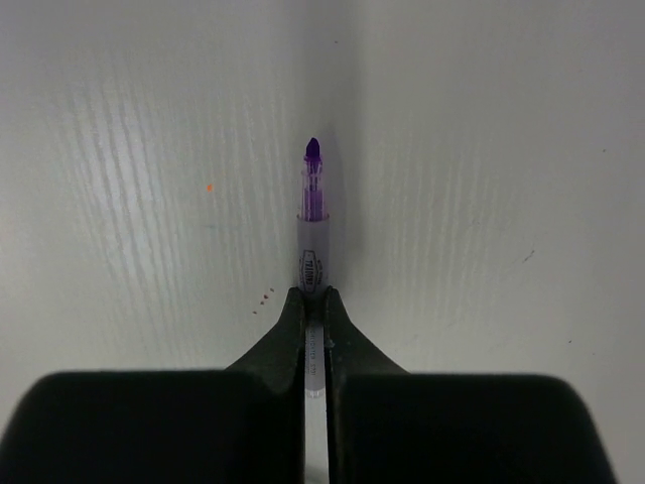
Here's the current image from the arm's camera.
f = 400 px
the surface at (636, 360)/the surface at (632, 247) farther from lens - the surface at (636, 360)
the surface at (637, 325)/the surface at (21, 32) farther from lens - the surface at (637, 325)
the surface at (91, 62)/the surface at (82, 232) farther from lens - the surface at (82, 232)
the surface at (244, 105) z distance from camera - 12 cm
